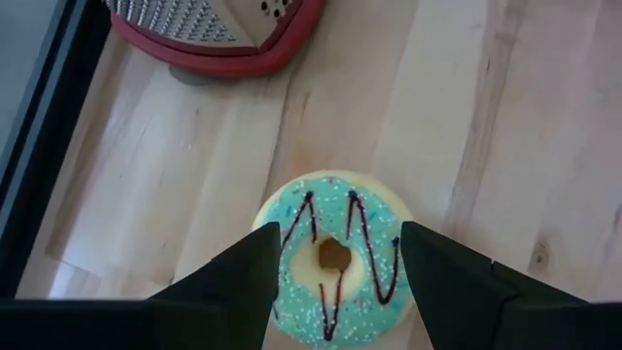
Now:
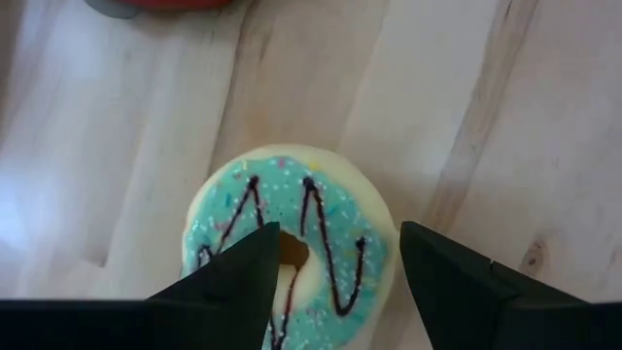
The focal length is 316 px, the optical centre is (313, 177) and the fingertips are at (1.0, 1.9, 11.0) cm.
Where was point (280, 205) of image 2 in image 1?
[330, 213]
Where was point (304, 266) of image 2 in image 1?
[350, 265]
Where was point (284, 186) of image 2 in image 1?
[333, 198]
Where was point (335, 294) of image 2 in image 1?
[377, 285]
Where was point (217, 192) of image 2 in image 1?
[279, 204]
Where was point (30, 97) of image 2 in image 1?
[118, 149]
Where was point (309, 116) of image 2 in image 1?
[345, 150]
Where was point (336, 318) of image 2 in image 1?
[379, 306]
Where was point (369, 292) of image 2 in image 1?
[405, 283]
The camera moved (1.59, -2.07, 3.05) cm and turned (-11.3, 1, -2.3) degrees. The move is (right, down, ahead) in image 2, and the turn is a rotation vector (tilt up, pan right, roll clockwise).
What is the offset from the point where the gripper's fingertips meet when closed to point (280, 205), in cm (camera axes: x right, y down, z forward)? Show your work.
Match in image 1: (330, 213)
Lens distortion: small
With the camera's turn undone = (330, 213) rotated by (11.3, -1, 2.3) degrees = (324, 151)
Parallax in y = 151 - 205 = -54 px
Pixels from centre = 151 - 177 = -26 px
Depth = (focal length × move down - pixels from centre × move ahead) / parallax = (316 × (-2.07) - (-26) × 3.05) / (-54) = (-654.12 - (-79.3)) / (-54) = -574.82 / (-54) = 10.6 cm
Right of the camera = (x - centre x) × depth / focal length = (280 - 313) × 10.6 / 316 = -1.1 cm
Down from the camera = (y - centre y) × depth / focal length = (205 - 177) × 10.6 / 316 = 0.9 cm
Offset = (right, down, depth) - fingertips = (-1.1, 0.9, 10.6) - (1.0, 1.9, 11.0) = (-2.1, -1.0, -0.4) cm
Would the fingertips close on that exact spot? maybe
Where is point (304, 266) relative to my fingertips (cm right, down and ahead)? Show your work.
Match in image 1: (350, 265)
Lens distortion: small
With the camera's turn undone = (350, 265) rotated by (11.3, -1, 2.3) degrees = (341, 202)
Parallax in y = 202 - 266 = -64 px
Pixels from centre = 202 - 177 = 25 px
Depth = (focal length × move down - pixels from centre × move ahead) / parallax = (316 × (-2.07) - 25 × 3.05) / (-64) = (-654.12 - 76.25) / (-64) = -730.37 / (-64) = 11.4 cm
Right of the camera = (x - centre x) × depth / focal length = (304 - 313) × 11.4 / 316 = -0.3 cm
Down from the camera = (y - centre y) × depth / focal length = (266 - 177) × 11.4 / 316 = 3.2 cm
Offset = (right, down, depth) - fingertips = (-0.3, 3.2, 11.4) - (1.0, 1.9, 11.0) = (-1.3, 1.3, 0.4) cm
Would the fingertips close on that exact spot? maybe
